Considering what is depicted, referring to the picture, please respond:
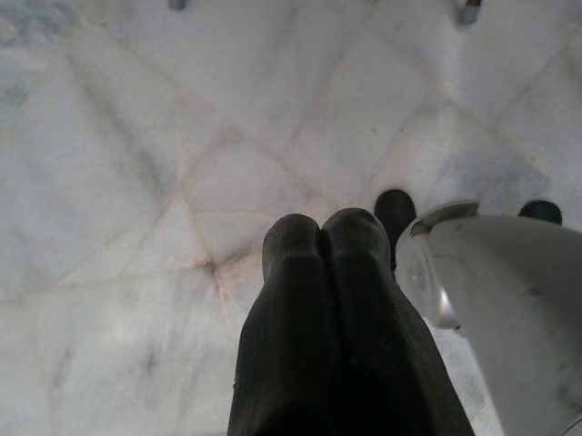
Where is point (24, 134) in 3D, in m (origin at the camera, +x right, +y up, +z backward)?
(-0.465, 0.143, -0.639)

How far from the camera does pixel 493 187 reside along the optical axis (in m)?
0.600

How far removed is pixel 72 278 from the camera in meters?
0.663

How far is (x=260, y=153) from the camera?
0.616 metres

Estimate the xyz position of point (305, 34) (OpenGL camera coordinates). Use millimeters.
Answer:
(19, 294, -592)

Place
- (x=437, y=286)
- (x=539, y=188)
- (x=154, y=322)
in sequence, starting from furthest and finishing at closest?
(x=154, y=322) > (x=539, y=188) > (x=437, y=286)

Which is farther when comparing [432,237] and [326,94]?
[326,94]

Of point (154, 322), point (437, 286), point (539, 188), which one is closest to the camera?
point (437, 286)

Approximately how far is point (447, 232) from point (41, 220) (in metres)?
0.683

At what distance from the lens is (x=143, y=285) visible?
65.5 cm

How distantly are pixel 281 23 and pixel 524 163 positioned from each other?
45.1cm

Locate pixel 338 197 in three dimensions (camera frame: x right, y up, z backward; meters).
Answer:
(0.075, 0.033, -0.615)

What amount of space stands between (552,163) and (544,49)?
0.178m

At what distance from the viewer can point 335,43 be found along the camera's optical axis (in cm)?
59.1

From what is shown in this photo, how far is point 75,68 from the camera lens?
0.623 meters

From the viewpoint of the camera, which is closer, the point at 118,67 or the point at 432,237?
the point at 432,237

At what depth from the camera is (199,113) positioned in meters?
0.615

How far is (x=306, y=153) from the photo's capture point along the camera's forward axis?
0.611 meters

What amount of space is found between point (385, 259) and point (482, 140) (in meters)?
0.604

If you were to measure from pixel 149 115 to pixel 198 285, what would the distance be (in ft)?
0.987

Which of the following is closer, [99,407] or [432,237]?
[432,237]

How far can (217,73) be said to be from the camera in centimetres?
60.7

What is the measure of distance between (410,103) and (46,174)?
62.8 cm
